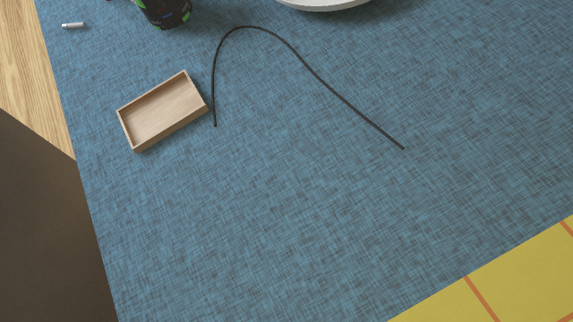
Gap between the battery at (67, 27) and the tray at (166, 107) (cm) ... 21.8
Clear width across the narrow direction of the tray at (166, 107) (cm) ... 7.3
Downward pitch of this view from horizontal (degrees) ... 59
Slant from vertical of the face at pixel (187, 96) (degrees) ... 90
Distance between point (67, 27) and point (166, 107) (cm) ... 28.8
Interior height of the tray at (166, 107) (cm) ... 1.0
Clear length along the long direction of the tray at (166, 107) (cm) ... 11.0
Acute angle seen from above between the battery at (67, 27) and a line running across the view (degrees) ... 8
